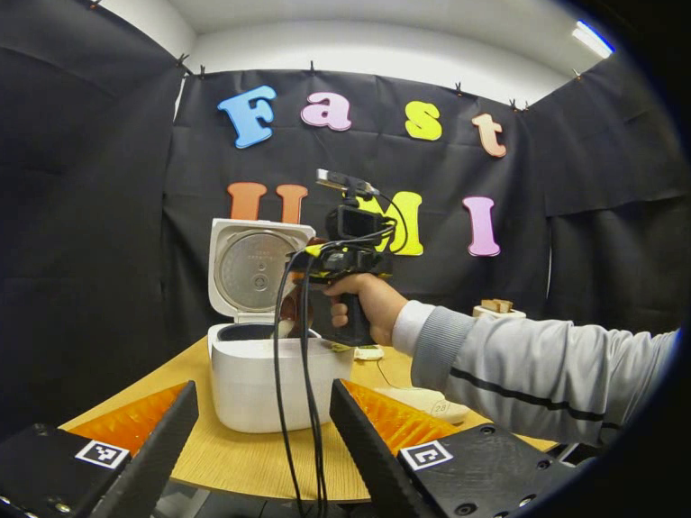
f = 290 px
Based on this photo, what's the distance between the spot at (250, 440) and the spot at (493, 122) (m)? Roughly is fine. 1.63m
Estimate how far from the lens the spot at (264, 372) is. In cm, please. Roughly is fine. 34cm
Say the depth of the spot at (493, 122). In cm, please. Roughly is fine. 116cm
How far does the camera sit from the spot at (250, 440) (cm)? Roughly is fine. 33cm
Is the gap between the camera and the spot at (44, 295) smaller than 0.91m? yep
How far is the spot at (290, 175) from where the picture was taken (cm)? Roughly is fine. 107cm
